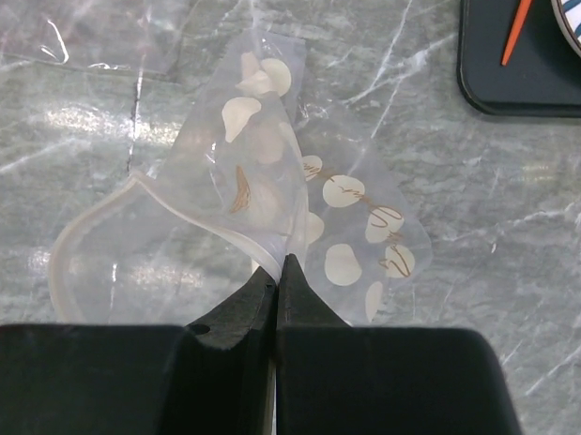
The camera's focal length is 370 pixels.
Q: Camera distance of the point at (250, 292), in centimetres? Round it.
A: around 10cm
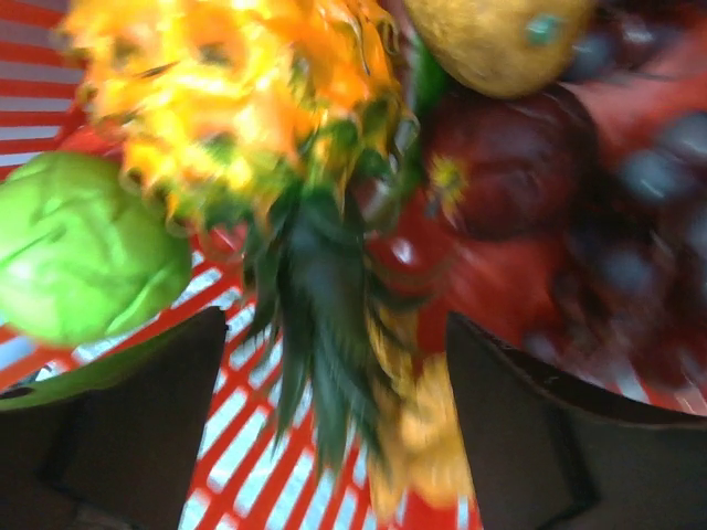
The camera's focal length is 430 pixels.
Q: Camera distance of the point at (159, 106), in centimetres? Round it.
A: around 10cm
